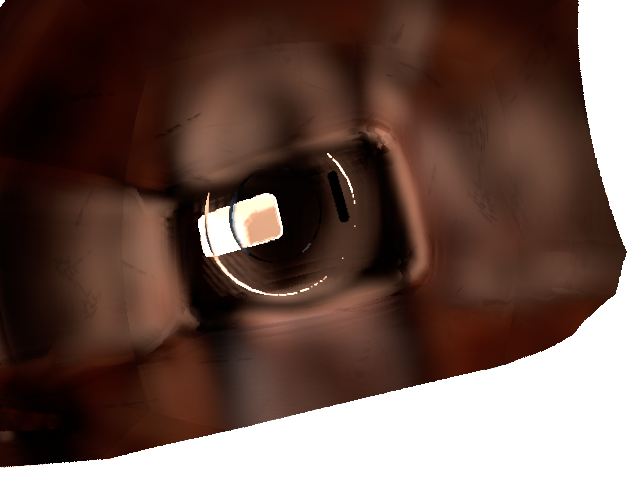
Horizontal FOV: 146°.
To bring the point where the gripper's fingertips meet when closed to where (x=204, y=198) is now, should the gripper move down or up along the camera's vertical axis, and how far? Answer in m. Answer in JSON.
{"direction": "up", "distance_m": 0.029}

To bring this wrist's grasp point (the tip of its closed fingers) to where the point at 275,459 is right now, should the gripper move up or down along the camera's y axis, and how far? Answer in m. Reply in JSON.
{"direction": "down", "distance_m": 0.018}

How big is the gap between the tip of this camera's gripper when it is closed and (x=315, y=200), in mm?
100

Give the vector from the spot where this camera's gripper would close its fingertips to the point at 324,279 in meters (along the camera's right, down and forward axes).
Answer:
(-0.005, -0.007, -0.097)

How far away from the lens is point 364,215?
61 millimetres

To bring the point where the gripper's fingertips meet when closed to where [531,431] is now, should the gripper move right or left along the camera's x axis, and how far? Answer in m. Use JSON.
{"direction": "right", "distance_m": 0.040}

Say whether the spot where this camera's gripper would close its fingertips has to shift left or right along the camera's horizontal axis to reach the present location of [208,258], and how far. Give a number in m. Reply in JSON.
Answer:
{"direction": "left", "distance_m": 0.038}

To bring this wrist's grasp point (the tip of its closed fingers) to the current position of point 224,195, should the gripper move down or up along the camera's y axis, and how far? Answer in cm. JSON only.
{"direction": "up", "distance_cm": 2.9}

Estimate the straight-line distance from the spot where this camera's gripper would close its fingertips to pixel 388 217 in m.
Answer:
0.102

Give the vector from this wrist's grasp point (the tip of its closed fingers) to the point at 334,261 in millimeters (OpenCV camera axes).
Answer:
(-3, -12, -96)

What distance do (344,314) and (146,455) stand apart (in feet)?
1.272

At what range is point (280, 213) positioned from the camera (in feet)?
0.208

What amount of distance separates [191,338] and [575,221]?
7.0 cm

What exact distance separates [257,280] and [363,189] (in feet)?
0.118

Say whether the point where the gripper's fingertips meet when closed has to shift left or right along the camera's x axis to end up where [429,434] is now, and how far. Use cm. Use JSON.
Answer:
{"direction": "right", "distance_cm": 1.8}

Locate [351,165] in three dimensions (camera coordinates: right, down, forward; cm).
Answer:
(0.8, -1.9, 6.1)

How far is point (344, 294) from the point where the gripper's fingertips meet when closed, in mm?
101

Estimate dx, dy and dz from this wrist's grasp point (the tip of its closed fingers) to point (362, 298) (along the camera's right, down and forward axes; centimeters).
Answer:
(0.3, -0.4, -10.4)

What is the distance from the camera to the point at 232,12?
0.059 ft

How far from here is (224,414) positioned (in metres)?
0.016
